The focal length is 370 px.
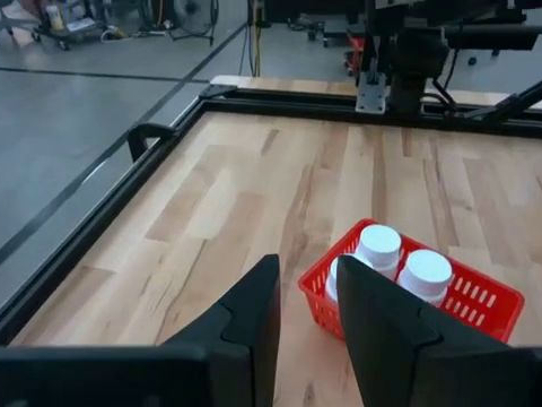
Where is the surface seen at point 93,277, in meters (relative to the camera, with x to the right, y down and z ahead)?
(-0.192, 0.080, 0.395)

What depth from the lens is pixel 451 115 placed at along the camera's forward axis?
610 mm

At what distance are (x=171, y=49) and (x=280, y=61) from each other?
4.220 ft

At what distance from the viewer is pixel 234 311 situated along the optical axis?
7.0cm

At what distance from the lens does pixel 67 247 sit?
0.41 m

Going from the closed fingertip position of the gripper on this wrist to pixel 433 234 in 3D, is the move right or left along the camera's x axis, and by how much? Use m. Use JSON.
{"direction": "right", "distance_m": 0.180}

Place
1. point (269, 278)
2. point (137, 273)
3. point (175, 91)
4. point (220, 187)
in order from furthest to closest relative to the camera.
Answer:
point (175, 91)
point (220, 187)
point (137, 273)
point (269, 278)

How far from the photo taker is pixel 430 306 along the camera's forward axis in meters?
0.07

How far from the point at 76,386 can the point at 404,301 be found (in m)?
0.06

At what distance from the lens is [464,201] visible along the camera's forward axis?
0.47 m

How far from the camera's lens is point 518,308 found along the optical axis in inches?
11.07

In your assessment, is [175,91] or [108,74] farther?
[108,74]

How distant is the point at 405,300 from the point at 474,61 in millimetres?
3530

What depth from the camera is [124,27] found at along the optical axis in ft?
13.39

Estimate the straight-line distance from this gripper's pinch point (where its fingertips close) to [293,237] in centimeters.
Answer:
32.4

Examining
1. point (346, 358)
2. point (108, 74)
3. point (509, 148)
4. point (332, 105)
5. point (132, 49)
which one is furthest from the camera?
point (132, 49)

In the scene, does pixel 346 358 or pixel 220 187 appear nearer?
pixel 346 358

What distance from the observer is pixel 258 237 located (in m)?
0.43

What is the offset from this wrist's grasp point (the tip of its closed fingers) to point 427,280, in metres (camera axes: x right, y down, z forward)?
(0.112, 0.041, 0.177)

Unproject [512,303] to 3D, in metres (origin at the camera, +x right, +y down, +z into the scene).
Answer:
(0.195, 0.081, 0.289)

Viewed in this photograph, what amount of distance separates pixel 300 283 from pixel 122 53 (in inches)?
160.90

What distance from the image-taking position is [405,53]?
1.803 feet

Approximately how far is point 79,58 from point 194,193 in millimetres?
3950

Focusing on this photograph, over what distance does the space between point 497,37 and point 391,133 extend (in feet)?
1.71

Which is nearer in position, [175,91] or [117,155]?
[117,155]

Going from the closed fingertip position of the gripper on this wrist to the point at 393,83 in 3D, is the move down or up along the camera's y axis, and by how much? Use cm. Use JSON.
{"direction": "up", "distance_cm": 22.0}

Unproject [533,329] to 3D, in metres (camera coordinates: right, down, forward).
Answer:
(0.242, 0.116, 0.328)
